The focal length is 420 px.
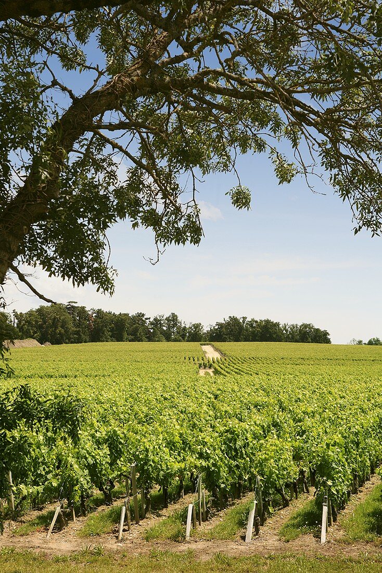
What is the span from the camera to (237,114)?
288 inches

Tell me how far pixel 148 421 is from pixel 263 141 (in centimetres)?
1133

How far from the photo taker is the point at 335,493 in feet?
32.8

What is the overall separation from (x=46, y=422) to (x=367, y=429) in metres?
11.6

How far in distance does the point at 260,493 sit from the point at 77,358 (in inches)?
2376

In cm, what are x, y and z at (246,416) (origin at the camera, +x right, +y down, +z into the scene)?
(219, 508, 1653)

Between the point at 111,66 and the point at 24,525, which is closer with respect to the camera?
the point at 111,66

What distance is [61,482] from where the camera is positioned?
10289 mm

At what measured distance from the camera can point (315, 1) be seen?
584 centimetres

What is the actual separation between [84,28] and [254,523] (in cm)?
1081

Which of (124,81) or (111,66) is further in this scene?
(111,66)

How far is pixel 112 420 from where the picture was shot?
13922mm

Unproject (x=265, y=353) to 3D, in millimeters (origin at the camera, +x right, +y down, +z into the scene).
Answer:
(13966, 12692, 79562)

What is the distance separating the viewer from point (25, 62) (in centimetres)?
547

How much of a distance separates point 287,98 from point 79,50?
419cm

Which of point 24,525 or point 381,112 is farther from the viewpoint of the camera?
point 24,525

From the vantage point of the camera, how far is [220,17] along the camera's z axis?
5.18 metres

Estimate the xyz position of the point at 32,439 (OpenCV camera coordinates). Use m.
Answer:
(-4.15, 4.00, 11.06)

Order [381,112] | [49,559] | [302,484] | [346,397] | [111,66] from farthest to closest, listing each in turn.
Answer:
[346,397], [302,484], [49,559], [111,66], [381,112]

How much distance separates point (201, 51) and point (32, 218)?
3313 mm

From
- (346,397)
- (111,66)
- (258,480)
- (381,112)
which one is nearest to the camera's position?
(381,112)

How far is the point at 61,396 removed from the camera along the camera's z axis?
723cm

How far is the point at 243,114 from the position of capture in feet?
26.5
